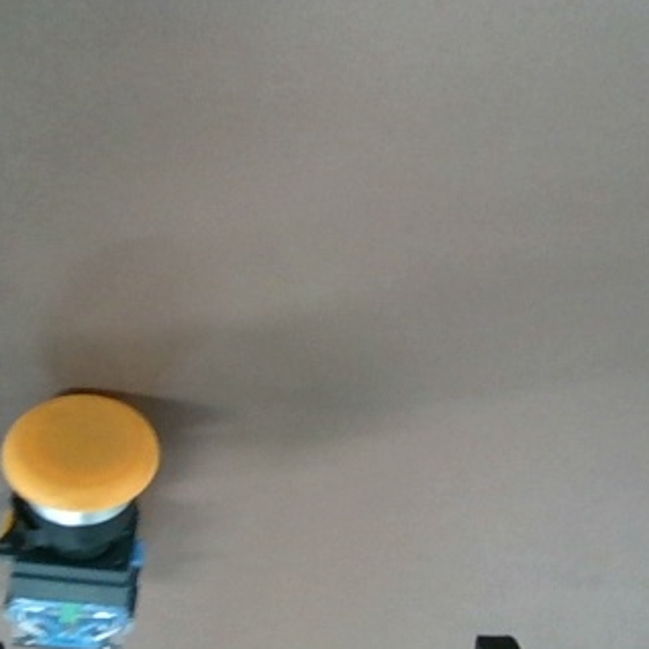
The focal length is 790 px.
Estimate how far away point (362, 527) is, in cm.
25.3
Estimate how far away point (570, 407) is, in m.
0.23
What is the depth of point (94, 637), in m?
0.23
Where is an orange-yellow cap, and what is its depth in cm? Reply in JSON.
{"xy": [82, 450], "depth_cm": 20.2}
